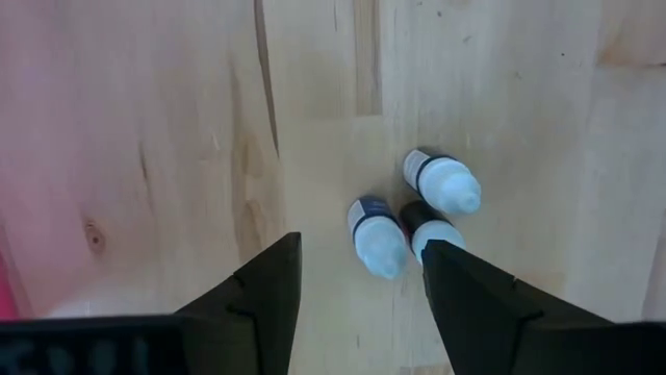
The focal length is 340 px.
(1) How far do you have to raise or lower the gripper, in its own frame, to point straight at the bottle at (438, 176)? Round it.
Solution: It's 2 cm up.
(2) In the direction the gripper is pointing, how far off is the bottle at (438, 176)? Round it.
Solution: Around 1 cm to go.
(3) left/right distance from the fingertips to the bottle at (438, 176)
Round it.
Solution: Just about 2 cm right.
